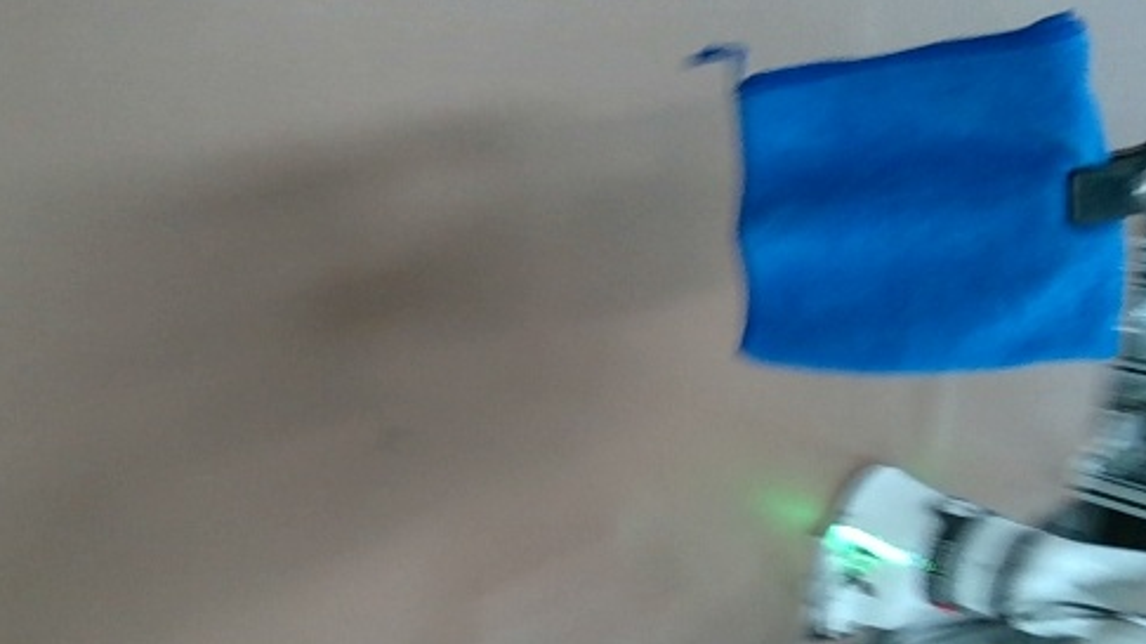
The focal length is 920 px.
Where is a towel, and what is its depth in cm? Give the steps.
Location: (920, 204)
Endpoints: (915, 47), (944, 372)
Size in pixels = √((944 - 915)² + (372 - 47)²) = 326 px
Actual size ≈ 15.0 cm
Distance = focal length · actual size / size in pixels = 920 · 15.0 / 326 = 42.3 cm
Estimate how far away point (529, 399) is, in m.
0.781
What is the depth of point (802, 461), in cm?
104.9
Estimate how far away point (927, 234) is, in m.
0.416
